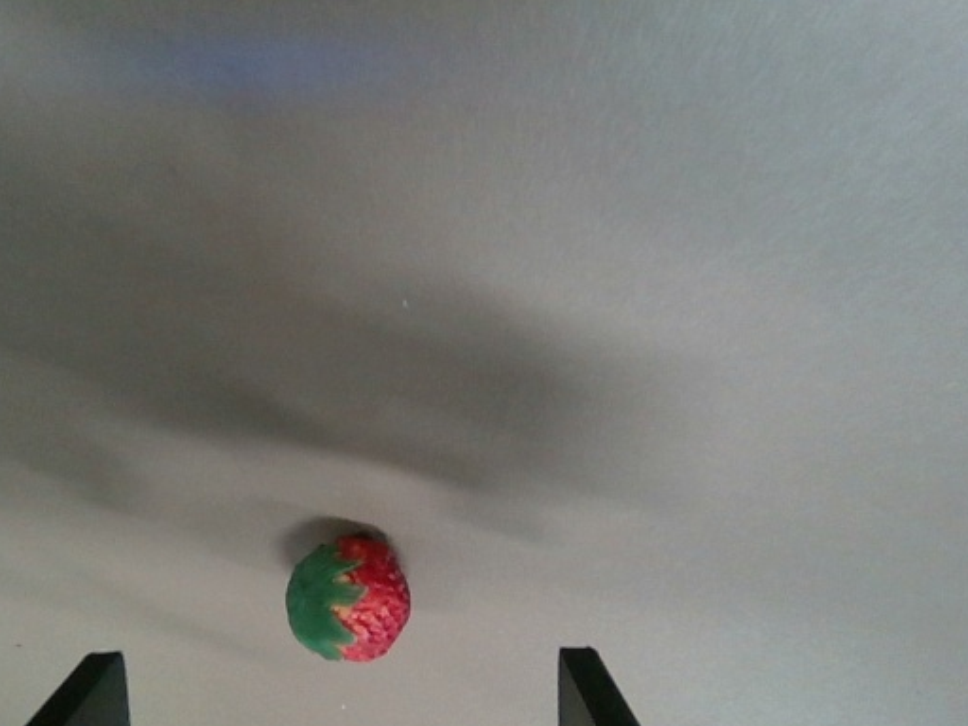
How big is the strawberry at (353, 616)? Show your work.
True span ≈ 3.2 cm
Edge pixels: (325, 545), (370, 658)
Span in the image = sqrt((370 - 325)^2 + (658 - 545)^2) = 122 px
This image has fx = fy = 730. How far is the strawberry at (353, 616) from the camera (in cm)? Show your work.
Depth = focal length * true span / span in the image = 730 * 3.2 / 122 = 19.1 cm
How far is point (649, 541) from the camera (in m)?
0.20
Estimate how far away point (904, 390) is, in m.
0.16
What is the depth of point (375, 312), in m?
0.16
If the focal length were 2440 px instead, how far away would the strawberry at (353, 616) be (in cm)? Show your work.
Depth = focal length * true span / span in the image = 2440 * 3.2 / 122 = 64.0 cm
